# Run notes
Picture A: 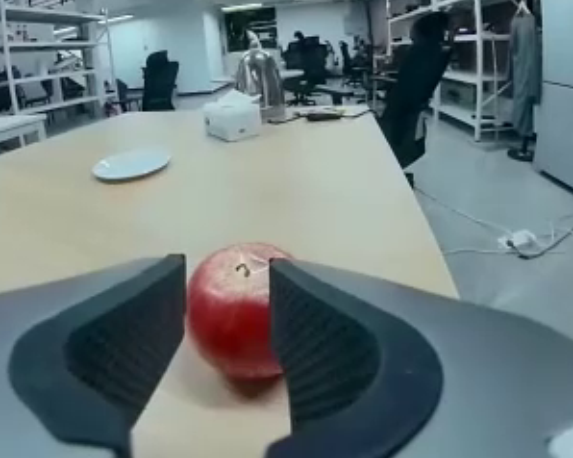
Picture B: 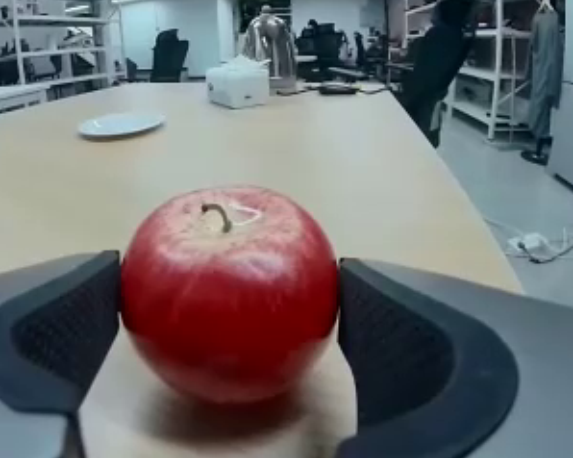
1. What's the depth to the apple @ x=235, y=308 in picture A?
6.0 in.
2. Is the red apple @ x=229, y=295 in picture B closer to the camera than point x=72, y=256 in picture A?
Yes.
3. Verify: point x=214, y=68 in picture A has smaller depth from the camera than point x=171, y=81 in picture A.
No.
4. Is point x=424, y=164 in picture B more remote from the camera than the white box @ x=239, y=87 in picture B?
No.
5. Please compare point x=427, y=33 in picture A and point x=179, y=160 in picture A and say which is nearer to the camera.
Point x=179, y=160 in picture A.
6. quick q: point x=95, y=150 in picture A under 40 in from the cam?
Yes.
